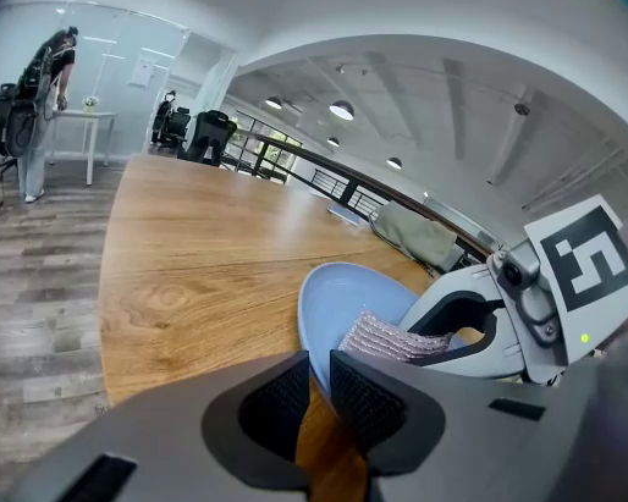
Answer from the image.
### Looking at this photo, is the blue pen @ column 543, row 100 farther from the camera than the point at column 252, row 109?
This photo doesn't show any blue pen.

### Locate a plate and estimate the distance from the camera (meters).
column 339, row 296, 0.21 metres

